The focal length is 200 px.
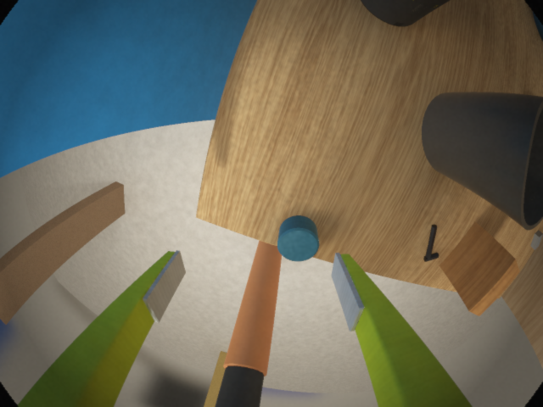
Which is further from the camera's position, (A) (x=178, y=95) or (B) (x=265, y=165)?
(A) (x=178, y=95)

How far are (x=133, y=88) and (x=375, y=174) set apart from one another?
0.484 m

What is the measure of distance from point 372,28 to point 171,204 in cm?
139.4

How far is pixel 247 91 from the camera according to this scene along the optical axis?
13.0 centimetres

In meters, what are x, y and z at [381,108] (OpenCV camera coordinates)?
(0.081, -0.071, 0.123)

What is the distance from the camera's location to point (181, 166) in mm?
1138

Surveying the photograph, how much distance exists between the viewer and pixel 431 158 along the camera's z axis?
0.402 feet

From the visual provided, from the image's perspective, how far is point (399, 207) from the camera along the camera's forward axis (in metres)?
0.153

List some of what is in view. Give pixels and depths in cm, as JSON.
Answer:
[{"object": "cylinder", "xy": [298, 238], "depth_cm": 14.9}, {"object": "mug", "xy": [473, 153], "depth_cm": 7.1}, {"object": "hex key", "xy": [430, 245], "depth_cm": 15.8}, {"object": "block", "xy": [477, 268], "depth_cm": 12.1}]

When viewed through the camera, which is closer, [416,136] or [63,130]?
[416,136]

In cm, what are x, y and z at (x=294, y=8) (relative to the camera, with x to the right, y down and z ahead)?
(1.7, -14.2, 9.8)

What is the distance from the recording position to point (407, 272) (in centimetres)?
18.1

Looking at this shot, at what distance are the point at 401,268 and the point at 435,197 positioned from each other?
84 millimetres

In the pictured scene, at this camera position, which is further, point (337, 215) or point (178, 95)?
point (178, 95)

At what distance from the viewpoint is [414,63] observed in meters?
0.101

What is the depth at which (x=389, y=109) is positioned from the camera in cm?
12.2

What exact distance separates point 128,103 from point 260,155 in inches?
15.83

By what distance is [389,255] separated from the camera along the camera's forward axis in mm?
174
